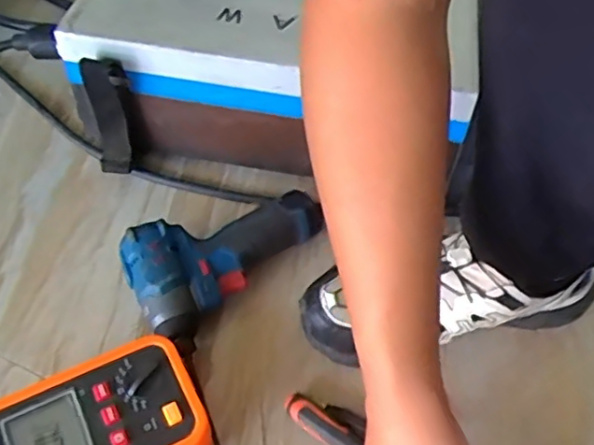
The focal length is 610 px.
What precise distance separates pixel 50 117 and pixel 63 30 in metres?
0.182

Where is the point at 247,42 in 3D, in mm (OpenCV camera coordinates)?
(-46, -169, 576)

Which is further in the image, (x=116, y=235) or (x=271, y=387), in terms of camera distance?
(x=116, y=235)

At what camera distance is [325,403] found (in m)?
0.523

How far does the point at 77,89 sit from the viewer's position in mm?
642

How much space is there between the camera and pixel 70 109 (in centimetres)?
73.7

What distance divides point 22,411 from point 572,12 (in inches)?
17.27

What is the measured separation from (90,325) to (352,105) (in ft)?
1.233

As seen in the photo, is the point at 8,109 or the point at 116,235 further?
the point at 8,109

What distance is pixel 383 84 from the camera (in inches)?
11.94

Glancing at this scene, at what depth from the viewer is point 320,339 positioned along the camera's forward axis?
53.1cm

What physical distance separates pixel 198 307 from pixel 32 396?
0.497ft

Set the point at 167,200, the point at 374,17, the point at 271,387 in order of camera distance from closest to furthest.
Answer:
1. the point at 374,17
2. the point at 271,387
3. the point at 167,200

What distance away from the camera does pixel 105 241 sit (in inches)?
24.63

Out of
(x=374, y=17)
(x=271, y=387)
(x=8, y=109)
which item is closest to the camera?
(x=374, y=17)

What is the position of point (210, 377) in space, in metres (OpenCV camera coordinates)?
(-0.076, 0.135, 0.537)

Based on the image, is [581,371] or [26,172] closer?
[581,371]

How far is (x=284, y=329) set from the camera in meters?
0.579

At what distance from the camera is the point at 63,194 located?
0.662m

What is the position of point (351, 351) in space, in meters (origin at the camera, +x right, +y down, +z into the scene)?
(0.047, 0.111, 0.527)

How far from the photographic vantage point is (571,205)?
0.378m

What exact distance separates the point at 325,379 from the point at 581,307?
244 mm

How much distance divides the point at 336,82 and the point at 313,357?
31.6 centimetres
